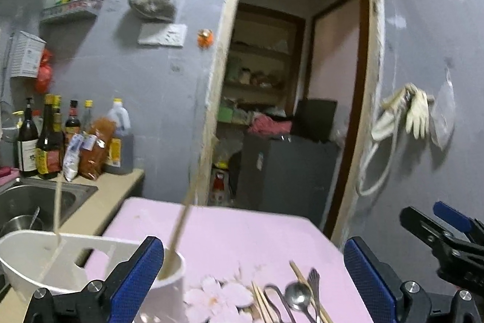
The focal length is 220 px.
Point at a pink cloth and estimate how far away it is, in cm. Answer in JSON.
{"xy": [263, 124], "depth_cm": 191.0}
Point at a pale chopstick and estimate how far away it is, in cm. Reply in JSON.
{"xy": [328, 322], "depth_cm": 24.5}
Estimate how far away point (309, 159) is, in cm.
134.1
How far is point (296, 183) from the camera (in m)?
1.354
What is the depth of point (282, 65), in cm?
206.4
